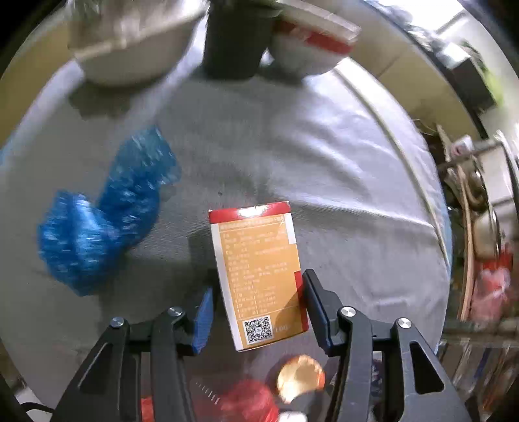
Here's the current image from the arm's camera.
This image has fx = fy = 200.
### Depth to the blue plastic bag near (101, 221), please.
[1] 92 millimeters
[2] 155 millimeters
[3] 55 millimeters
1

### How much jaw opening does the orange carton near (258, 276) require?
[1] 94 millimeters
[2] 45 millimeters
2

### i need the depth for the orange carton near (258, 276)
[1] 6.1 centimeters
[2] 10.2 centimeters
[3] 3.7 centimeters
2

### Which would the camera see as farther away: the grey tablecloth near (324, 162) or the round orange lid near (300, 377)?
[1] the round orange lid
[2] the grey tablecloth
2

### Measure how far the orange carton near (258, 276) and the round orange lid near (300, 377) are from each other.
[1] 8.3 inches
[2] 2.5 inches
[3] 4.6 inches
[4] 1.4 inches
3

